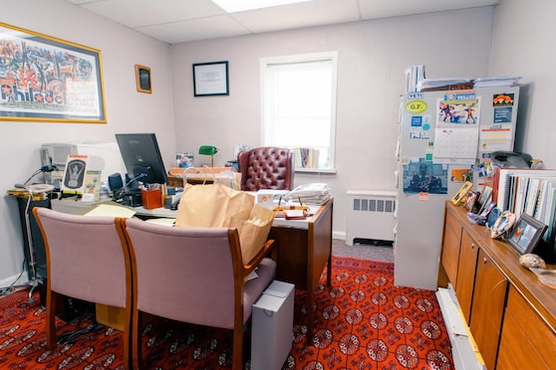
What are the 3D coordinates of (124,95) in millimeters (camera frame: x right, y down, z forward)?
(-1814, -1056, 3480)

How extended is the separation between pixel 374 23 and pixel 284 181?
203 centimetres

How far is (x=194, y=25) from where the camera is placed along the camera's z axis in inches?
134

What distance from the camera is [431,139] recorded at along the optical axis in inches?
83.5

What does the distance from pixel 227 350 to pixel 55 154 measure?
224 centimetres

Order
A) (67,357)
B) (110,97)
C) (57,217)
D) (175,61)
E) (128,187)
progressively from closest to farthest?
(57,217) < (67,357) < (128,187) < (110,97) < (175,61)

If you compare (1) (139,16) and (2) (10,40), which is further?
(1) (139,16)

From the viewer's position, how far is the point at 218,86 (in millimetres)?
3962

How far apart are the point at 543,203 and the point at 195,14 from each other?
3.36 m

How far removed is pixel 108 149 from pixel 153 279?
191 centimetres

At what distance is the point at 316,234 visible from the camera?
5.82 ft

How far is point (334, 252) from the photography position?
322cm

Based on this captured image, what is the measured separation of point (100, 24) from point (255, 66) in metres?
1.72

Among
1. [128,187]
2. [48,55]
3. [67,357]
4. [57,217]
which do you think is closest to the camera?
[57,217]

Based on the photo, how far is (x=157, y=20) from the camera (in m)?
3.27

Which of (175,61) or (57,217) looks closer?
(57,217)

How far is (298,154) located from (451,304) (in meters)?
2.33

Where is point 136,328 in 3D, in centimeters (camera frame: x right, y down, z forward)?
(-72, 74, 150)

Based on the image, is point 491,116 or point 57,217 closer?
point 57,217

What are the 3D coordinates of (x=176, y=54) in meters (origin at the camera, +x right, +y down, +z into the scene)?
(-1.42, -1.85, 4.12)

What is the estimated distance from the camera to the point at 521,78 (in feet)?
6.64

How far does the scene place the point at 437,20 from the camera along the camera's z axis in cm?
295

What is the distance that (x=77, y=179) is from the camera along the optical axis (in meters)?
2.22
